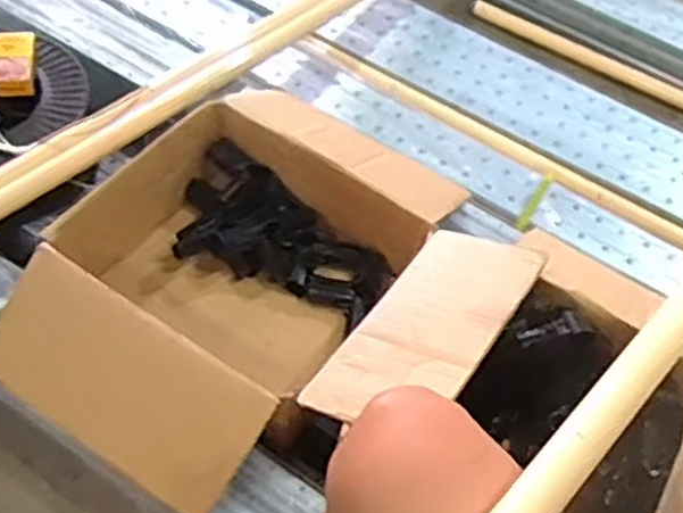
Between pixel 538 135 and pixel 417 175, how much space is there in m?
0.280

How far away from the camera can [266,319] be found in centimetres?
95.9

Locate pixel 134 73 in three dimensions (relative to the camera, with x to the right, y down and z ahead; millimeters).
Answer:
(-272, -242, 1108)

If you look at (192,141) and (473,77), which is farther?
(473,77)

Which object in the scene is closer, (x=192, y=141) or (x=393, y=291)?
(x=393, y=291)

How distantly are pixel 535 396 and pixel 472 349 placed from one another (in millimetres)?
165

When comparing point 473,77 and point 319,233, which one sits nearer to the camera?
point 319,233

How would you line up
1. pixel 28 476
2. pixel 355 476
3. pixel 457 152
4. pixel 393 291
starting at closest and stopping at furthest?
pixel 355 476 < pixel 393 291 < pixel 28 476 < pixel 457 152

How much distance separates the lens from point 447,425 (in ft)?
1.529

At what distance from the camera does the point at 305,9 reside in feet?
4.177

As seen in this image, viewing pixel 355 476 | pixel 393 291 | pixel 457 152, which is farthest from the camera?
pixel 457 152

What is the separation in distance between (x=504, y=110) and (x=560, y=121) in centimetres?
8.6

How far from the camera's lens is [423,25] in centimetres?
128.2

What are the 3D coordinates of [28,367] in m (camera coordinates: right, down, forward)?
(-0.303, 0.108, 0.819)

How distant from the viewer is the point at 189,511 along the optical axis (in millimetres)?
766

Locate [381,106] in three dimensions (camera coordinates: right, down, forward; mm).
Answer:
(59, -220, 1199)

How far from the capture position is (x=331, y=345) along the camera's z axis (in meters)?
0.925

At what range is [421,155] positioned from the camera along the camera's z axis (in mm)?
1142

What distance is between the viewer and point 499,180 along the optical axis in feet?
3.676

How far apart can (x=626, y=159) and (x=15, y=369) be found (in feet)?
2.750

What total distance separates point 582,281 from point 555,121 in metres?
0.378

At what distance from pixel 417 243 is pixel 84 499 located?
46.9 cm

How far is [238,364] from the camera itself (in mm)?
924
